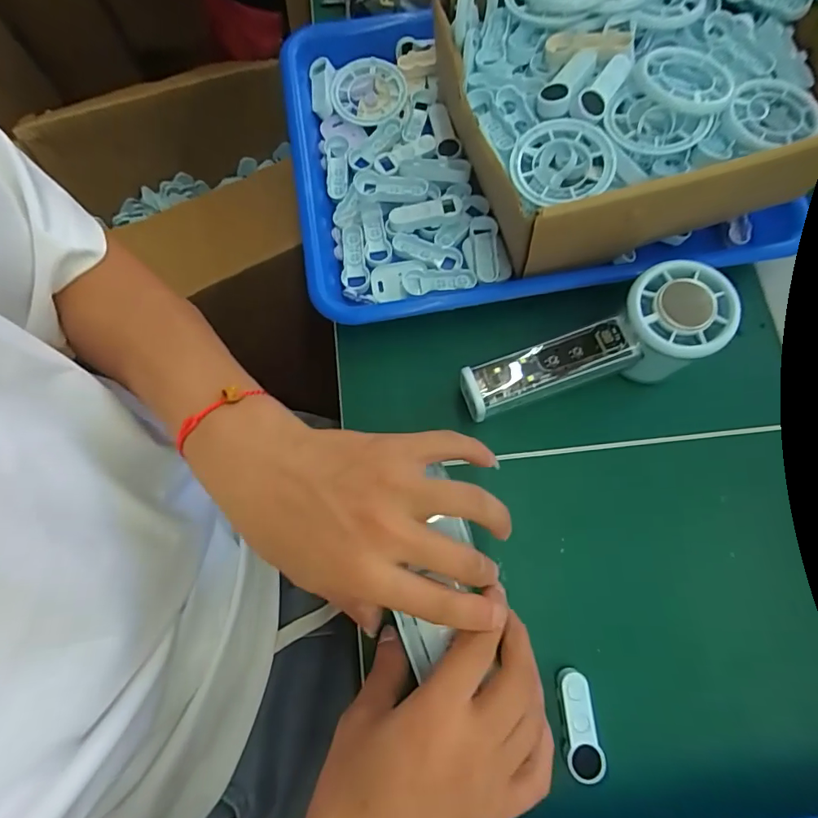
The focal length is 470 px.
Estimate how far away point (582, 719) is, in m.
0.243
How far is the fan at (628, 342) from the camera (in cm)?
28.5
